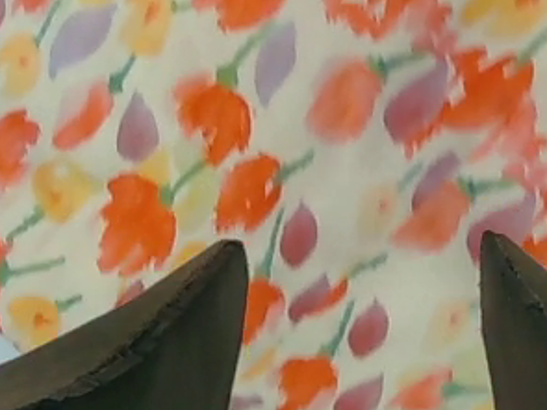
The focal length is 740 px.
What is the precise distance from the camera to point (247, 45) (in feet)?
0.94

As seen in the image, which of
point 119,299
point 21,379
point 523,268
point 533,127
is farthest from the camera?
point 119,299

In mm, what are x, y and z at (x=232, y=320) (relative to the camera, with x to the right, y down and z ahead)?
(-7, 21, 140)

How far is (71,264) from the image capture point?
33.5 cm

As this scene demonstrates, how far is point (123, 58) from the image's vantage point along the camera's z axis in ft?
1.00

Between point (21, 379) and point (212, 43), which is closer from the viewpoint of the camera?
point (21, 379)

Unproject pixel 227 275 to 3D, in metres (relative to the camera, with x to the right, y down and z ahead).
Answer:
(-0.008, 0.012, 0.134)

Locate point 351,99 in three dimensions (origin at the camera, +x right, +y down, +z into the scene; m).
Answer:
(0.029, -0.041, 0.277)

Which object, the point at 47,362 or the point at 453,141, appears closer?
the point at 47,362

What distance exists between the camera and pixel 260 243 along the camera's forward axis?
0.992ft

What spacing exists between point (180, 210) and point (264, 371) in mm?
75

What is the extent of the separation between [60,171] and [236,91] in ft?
0.29

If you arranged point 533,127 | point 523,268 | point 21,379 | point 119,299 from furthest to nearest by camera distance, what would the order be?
point 119,299 → point 533,127 → point 523,268 → point 21,379

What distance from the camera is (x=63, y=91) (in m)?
0.32

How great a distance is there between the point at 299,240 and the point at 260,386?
0.07 metres

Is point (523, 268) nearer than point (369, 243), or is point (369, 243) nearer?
point (523, 268)

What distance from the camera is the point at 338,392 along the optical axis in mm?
305

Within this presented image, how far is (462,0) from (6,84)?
19.6 cm

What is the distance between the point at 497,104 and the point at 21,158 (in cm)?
20.3

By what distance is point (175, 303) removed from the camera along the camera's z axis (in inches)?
4.34

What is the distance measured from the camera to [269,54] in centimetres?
28.5

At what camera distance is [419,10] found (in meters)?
0.26

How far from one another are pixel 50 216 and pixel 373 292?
0.472 ft
